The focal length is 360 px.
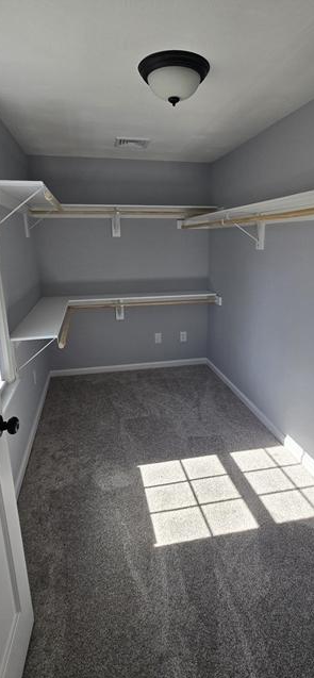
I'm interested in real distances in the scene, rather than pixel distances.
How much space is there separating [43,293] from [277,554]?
9.83ft

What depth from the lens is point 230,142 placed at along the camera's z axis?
2873 mm

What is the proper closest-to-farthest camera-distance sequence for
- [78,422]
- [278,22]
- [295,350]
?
[278,22] < [295,350] < [78,422]

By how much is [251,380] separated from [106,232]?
204cm

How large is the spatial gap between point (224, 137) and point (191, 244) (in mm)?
1270

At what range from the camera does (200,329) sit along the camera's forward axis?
416cm

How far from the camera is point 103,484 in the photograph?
2316mm

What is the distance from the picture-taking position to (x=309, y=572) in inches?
66.7

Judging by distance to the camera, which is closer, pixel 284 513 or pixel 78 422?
pixel 284 513

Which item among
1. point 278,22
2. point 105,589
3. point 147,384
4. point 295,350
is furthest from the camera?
point 147,384

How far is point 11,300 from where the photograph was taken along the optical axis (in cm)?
232

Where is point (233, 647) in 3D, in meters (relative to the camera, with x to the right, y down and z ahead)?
(0.29, 1.15, 1.40)

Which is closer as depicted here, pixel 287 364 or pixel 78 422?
pixel 287 364

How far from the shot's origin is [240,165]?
3012mm

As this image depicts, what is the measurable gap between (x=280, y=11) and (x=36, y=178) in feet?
8.84

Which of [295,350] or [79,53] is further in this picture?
[295,350]

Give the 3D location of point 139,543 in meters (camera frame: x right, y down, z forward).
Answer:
(-0.08, 1.03, 1.87)

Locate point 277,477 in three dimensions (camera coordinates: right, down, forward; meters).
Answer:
(0.77, 0.88, 2.32)

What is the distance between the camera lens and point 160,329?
4058 millimetres

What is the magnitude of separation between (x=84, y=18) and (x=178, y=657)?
237 centimetres

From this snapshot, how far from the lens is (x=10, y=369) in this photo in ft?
6.55

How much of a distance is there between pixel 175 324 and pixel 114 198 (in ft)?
4.88

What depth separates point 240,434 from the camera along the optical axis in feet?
9.20
